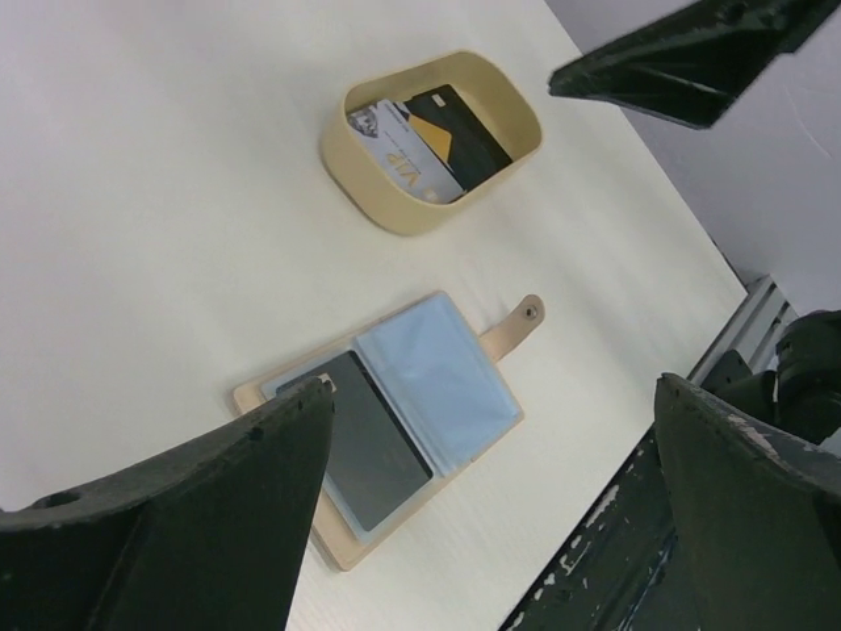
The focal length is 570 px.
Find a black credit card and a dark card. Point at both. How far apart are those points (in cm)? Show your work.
Black credit card: pixel (446, 124), depth ≈ 44.1 cm
Dark card: pixel (380, 472), depth ≈ 29.9 cm
Gap in the image plane ≈ 23.3 cm
Depth gap = 44.1 − 29.9 = 14.2 cm
Straight-line distance = √(gap in the image plane² + depth gap²) = √(23.3² + 14.2²) = 27.3 cm
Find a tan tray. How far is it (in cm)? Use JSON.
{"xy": [406, 216], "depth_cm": 36.5}
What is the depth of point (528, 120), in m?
0.476
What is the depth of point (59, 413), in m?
0.234
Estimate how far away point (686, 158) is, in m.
0.741
